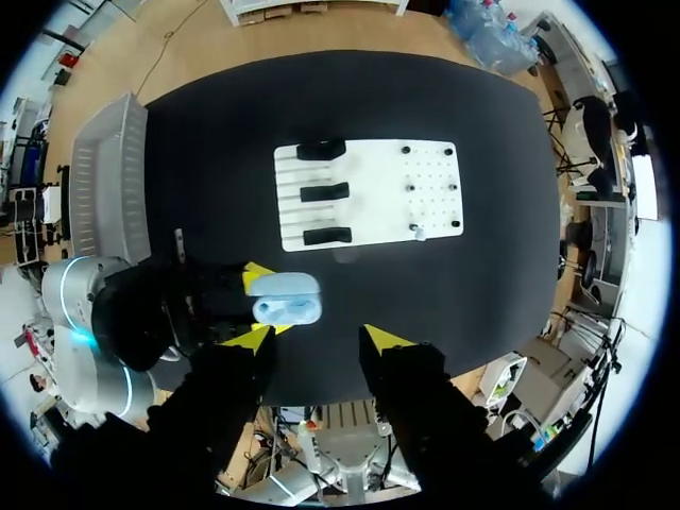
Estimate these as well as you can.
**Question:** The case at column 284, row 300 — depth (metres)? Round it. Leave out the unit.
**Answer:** 0.16

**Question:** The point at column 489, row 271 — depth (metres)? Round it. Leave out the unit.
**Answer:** 0.35

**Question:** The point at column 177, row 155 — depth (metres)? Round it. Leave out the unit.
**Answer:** 0.30

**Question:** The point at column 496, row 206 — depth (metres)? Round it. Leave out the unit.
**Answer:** 0.33

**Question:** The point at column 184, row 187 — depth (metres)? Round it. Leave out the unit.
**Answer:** 0.31

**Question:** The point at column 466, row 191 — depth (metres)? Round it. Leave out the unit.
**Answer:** 0.33

